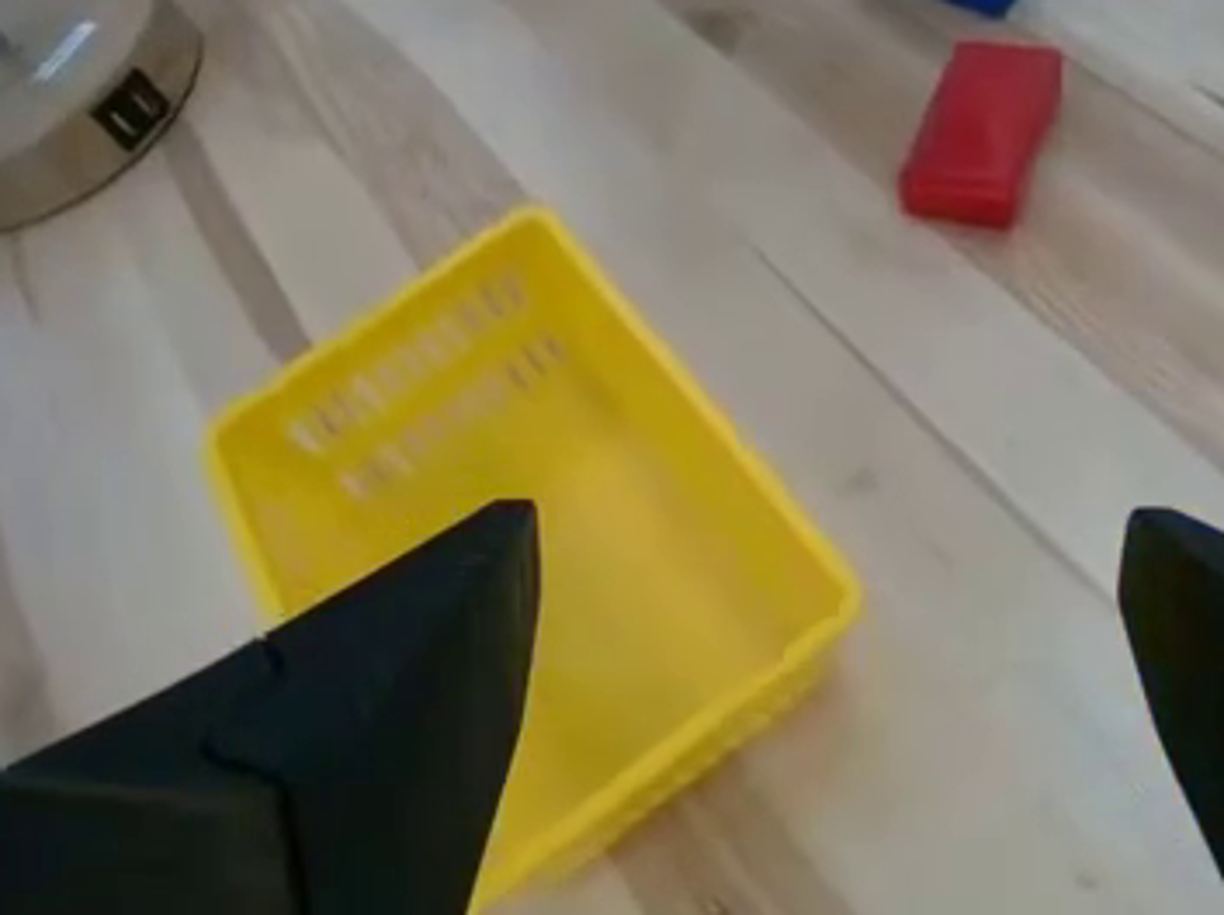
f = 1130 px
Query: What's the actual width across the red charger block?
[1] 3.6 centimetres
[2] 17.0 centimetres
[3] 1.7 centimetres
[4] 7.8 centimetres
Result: 1
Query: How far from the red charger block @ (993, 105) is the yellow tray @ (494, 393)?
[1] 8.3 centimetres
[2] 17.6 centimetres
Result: 2
